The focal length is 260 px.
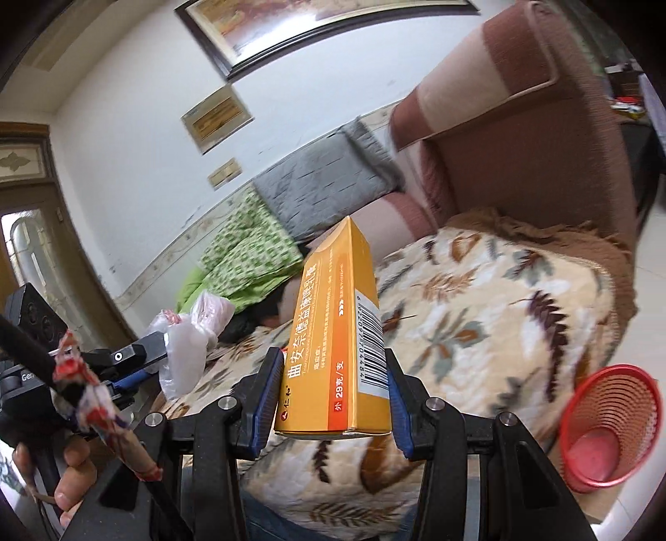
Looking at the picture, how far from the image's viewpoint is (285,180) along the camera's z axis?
100.1cm

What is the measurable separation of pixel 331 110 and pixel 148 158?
102.7 centimetres

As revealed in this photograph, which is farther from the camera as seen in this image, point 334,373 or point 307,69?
point 307,69

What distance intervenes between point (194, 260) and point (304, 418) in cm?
135.0

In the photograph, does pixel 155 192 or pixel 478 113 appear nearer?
pixel 478 113

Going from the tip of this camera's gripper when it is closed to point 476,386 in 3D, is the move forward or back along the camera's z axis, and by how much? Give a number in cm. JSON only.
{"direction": "forward", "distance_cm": 16.8}

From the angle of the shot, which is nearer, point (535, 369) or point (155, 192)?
point (535, 369)

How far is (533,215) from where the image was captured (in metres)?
0.498

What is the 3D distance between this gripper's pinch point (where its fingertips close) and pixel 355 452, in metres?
0.280

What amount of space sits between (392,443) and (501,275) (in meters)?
0.391

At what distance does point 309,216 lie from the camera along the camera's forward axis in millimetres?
1005

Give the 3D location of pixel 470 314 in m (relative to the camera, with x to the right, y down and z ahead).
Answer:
(0.260, 0.048, 0.416)

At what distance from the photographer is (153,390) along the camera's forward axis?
1.153 metres

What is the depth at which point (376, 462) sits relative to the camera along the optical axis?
29.2cm

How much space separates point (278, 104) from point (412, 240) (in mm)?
933

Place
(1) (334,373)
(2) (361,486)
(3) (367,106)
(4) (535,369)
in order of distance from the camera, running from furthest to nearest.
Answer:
1. (3) (367,106)
2. (2) (361,486)
3. (4) (535,369)
4. (1) (334,373)

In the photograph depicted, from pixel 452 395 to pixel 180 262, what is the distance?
136.8 cm

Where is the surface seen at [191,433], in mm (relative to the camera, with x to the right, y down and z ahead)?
(-42, 44, 61)

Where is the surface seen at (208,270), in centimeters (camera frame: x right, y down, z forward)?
(-56.1, -8.4, 110.1)

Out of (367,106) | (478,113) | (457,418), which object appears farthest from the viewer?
(367,106)

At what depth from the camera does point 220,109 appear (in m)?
0.990

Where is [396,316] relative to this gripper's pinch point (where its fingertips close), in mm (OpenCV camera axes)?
(155, 28, 442)

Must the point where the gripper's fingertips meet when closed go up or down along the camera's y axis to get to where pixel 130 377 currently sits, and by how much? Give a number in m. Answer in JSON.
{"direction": "down", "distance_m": 0.029}

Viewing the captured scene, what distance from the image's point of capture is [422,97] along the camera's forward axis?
64.4 centimetres

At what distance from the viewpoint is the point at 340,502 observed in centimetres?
29.9

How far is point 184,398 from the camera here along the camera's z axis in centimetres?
76.3

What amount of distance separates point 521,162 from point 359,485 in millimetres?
774
